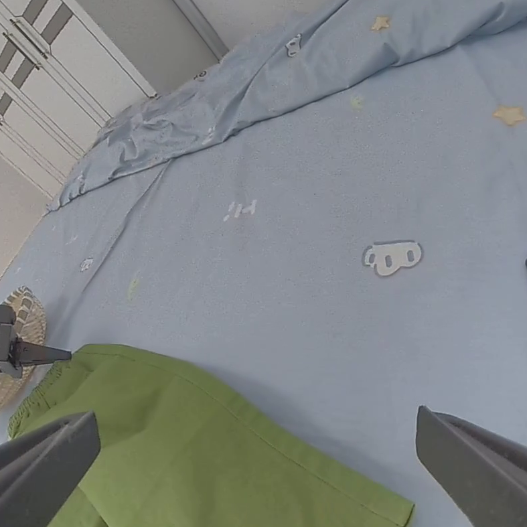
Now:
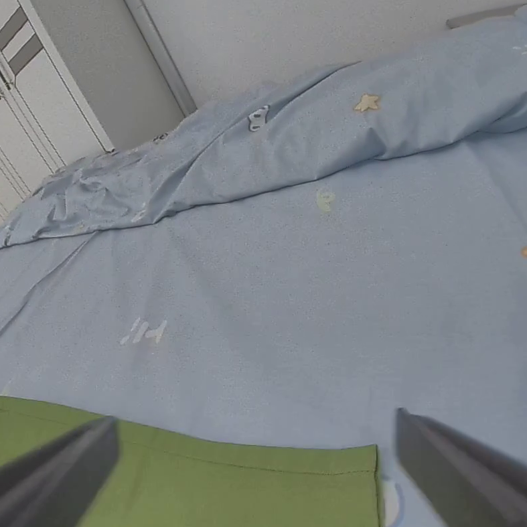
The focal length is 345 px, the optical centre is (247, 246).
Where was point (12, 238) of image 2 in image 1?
[86, 185]
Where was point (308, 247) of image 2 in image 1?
[349, 133]
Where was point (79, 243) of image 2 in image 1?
[158, 171]
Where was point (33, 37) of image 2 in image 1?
[62, 6]
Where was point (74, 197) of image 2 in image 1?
[141, 137]
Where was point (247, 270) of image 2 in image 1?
[308, 155]
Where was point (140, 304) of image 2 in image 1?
[232, 194]
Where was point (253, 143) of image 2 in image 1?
[294, 66]
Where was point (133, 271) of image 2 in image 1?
[218, 176]
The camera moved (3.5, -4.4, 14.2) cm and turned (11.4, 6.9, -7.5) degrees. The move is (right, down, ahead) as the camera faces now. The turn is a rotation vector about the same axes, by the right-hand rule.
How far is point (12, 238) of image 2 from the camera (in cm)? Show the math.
In image 1: (86, 185)
Lens distortion: too large to triangulate
Depth ≈ 86.0 cm
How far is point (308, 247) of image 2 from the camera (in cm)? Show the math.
In image 1: (349, 133)
Lens distortion: too large to triangulate
Depth ≈ 31.3 cm
